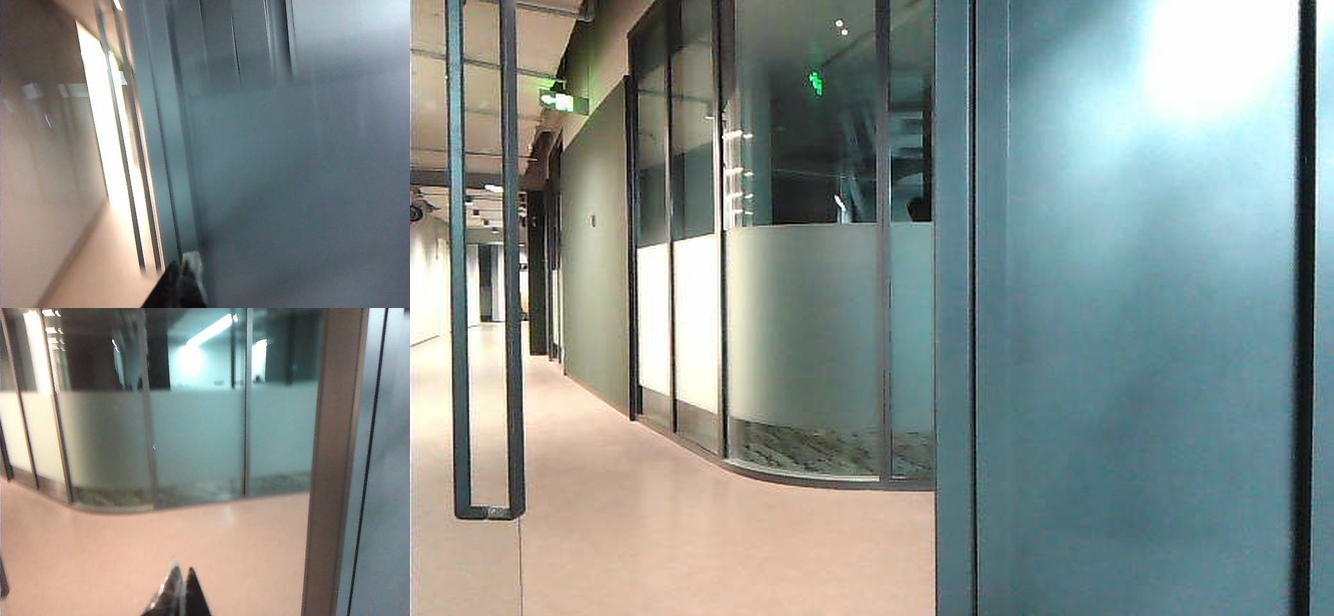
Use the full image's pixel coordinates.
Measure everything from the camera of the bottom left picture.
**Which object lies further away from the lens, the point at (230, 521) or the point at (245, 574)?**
The point at (230, 521)

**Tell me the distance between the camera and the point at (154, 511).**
2.76 metres

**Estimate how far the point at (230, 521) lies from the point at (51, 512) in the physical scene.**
1.70 metres

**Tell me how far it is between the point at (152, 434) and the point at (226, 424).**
0.73 metres

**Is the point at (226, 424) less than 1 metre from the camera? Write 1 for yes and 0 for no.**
0

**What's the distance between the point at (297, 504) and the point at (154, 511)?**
1.40 metres

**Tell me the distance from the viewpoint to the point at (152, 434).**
2.71 metres

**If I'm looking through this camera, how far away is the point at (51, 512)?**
2.78 metres

